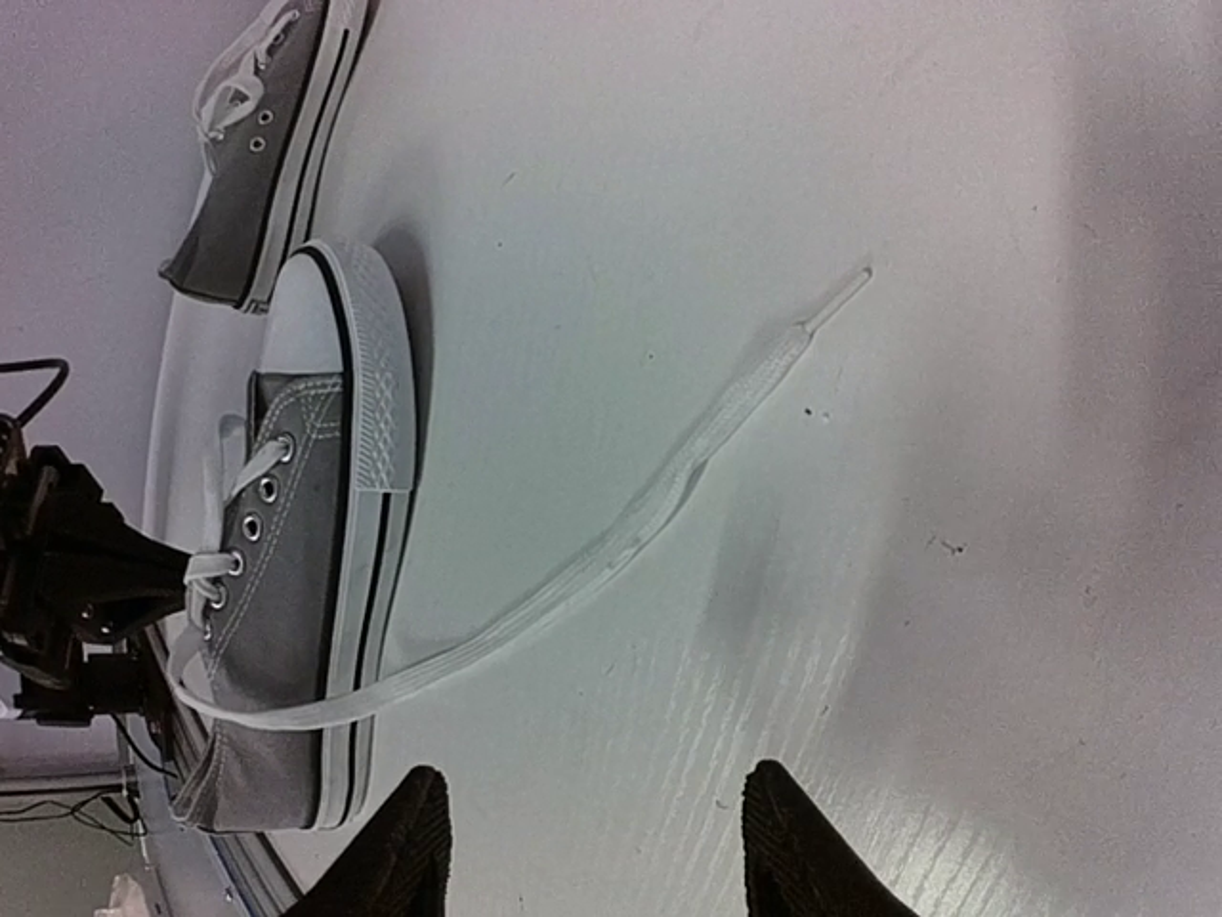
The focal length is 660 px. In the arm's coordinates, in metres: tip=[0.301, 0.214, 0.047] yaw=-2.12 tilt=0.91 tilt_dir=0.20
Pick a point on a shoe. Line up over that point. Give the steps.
Shoe: pixel (270, 96)
Going straight down, the gripper lands at: (765, 722)
Gap right in the picture ≈ -0.241 m
Gap up in the picture ≈ 0.283 m
Picture right, in the arm's axes = (cos(yaw), sin(yaw)) = (cos(-2.12), sin(-2.12)) = (-0.522, -0.853)
Picture up, in the arm's axes = (-sin(yaw), cos(yaw)) = (0.853, -0.522)
Move = gap right · picture right + gap up · picture up = -0.241 · (-0.522, -0.853) + 0.283 · (0.853, -0.522) = (0.367, 0.058) m
Target = tip + move = (0.301, 0.214) + (0.367, 0.058) = (0.668, 0.272) m
Distance to move = √(0.367² + 0.058²) = 0.372 m
Lined up before the move (within 0.02 m)? 0.372 ≥ 0.02, so no
